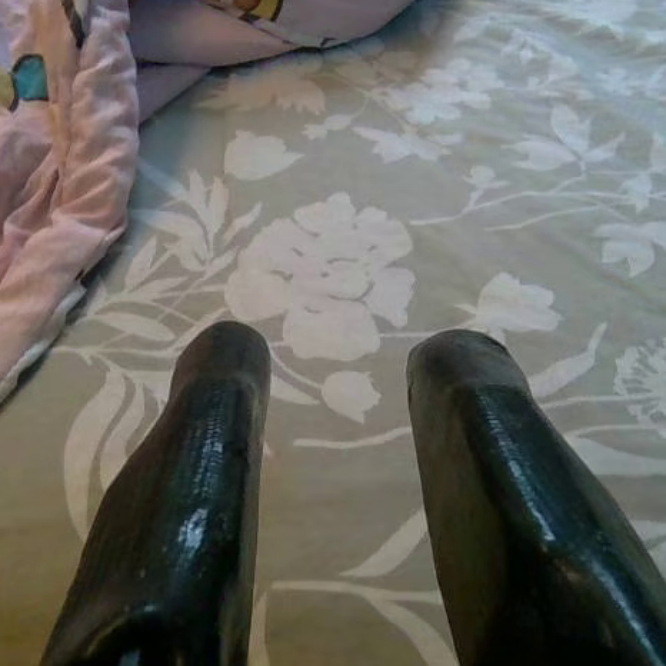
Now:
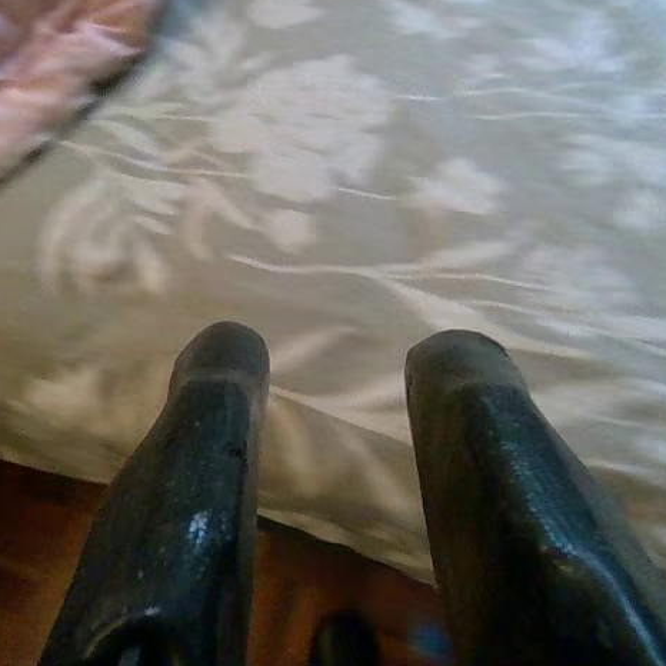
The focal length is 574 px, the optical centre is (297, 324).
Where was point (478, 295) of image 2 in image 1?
[581, 420]
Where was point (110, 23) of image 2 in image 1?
[87, 210]
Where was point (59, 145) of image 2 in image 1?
[54, 353]
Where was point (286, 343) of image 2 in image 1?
[391, 532]
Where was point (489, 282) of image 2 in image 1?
[587, 402]
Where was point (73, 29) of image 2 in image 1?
[47, 223]
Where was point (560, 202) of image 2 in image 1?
[619, 298]
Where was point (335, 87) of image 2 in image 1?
[343, 228]
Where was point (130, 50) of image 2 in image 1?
[113, 232]
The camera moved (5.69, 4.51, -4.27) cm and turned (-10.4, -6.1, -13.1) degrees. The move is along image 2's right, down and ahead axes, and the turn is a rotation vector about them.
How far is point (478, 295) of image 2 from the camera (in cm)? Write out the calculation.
Match in image 1: (581, 420)
Lens distortion: small
Without the rotation = (581, 420) rotated by (10.4, 6.1, 13.1) degrees = (634, 389)
Shift in x = 634 - 478 = 156 px
Pixels from centre = 634 - 297 = 337 px
Depth = (focal length · move right - pixels from centre · move ahead) / shift = (574 · 5.69 - 337 · (-4.27)) / 156 = (3266.06 - (-1438.99)) / 156 = 4705.05 / 156 = 30.2 cm
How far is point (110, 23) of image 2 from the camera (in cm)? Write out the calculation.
Match in image 1: (87, 210)
Lens distortion: small
Without the rotation = (87, 210) rotated by (10.4, 6.1, 13.1) degrees = (187, 62)
Shift in x = 187 - 110 = 77 px
Pixels from centre = 187 - 297 = -110 px
Depth = (focal length · move right - pixels from centre · move ahead) / shift = (574 · 5.69 - (-110) · (-4.27)) / 77 = (3266.06 - 469.7) / 77 = 2796.36 / 77 = 36.3 cm
